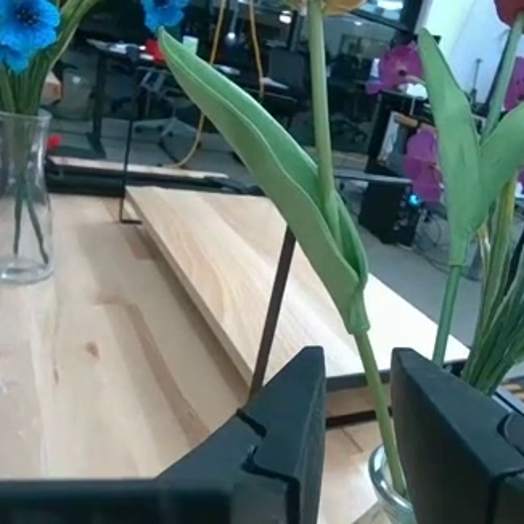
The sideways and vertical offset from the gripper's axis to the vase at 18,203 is 25 centimeters to the left and 3 centimeters down.
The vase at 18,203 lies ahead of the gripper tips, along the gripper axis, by 31 centimeters.
